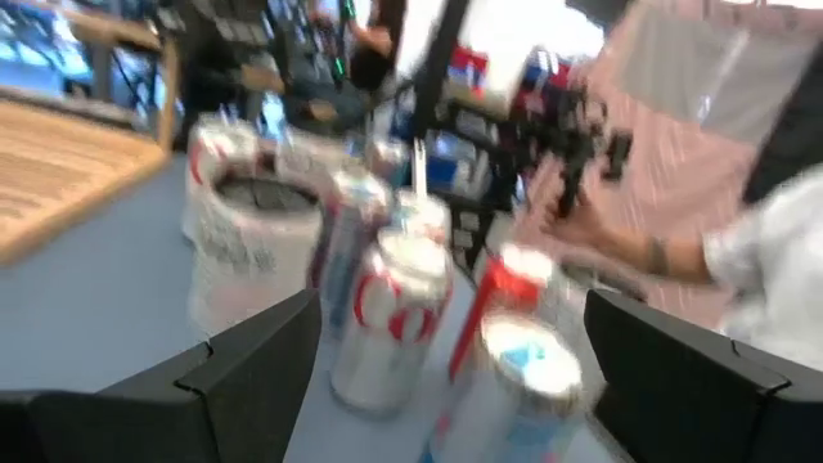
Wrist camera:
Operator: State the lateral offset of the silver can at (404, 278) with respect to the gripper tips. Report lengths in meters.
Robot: 0.017 m left
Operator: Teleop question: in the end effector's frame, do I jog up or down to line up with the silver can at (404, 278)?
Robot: down
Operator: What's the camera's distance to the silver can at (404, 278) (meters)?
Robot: 0.255 m
